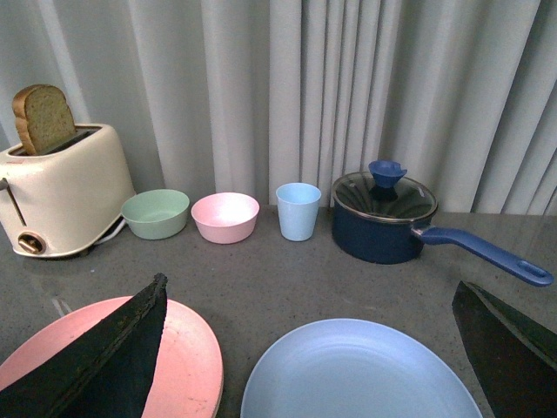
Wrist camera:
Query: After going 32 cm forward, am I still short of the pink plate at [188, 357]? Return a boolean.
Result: false
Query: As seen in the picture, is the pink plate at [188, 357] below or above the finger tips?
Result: below
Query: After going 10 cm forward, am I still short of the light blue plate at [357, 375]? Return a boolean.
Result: true
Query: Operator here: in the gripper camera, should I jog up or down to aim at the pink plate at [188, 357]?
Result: down
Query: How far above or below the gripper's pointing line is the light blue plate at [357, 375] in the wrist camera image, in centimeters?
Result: 27.0 cm down
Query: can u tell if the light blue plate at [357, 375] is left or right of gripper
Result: right
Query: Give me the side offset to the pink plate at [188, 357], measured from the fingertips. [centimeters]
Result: 10.8 cm to the left
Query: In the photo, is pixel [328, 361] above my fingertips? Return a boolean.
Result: false
